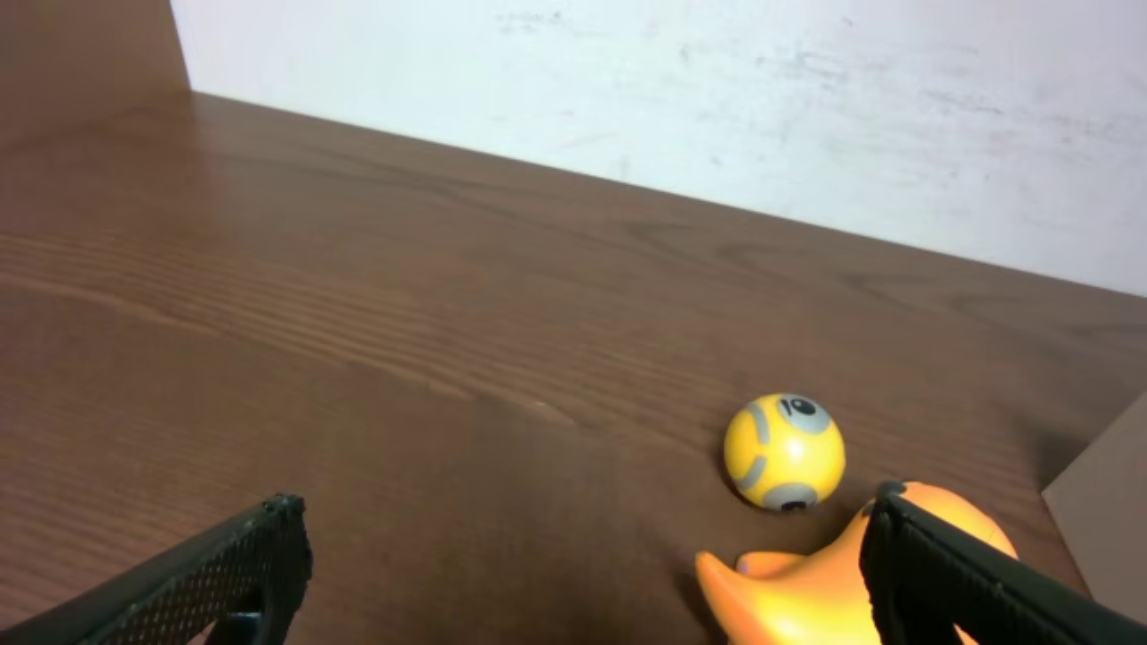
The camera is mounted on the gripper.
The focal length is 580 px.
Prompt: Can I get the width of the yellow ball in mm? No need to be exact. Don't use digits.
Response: fifty-six millimetres

